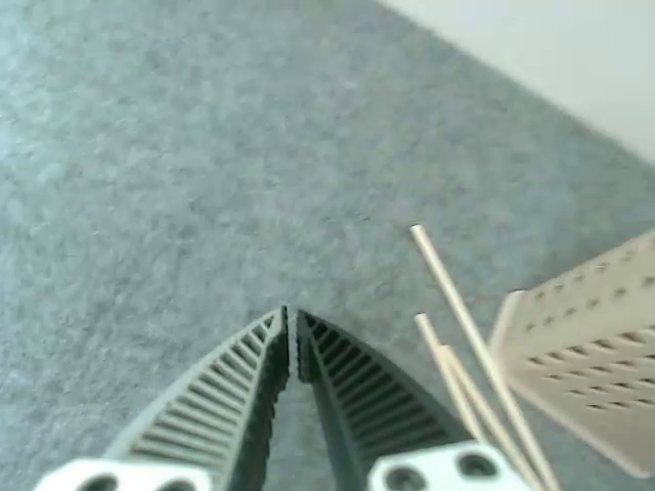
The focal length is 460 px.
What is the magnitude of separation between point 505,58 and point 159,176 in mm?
342

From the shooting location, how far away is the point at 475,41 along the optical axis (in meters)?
0.43

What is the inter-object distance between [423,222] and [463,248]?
36mm

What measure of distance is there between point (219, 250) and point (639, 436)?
0.27m

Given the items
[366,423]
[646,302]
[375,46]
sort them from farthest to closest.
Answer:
[375,46]
[646,302]
[366,423]

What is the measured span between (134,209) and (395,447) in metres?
0.22

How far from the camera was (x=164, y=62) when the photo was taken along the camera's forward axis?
31.1 centimetres

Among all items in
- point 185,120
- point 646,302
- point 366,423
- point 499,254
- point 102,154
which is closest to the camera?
point 366,423

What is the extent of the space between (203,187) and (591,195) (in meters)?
0.35

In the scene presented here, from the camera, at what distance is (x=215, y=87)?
318mm

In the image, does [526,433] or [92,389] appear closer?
[92,389]

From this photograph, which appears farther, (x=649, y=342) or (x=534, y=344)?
(x=534, y=344)

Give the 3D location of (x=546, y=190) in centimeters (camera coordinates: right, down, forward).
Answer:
(19.2, -4.9, 40.4)

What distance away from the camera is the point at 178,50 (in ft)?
1.05

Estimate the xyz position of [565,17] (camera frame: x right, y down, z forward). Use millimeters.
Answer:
(204, -195, 393)

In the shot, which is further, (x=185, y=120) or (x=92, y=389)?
(x=185, y=120)

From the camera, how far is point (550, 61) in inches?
16.77

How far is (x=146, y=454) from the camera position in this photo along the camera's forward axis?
80mm

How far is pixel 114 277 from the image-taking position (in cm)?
24.0

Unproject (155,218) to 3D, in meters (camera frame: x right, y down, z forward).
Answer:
(-0.096, -0.016, 0.262)

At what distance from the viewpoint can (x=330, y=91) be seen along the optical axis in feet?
1.17

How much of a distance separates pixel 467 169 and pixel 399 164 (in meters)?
0.07

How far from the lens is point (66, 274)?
23.3 centimetres
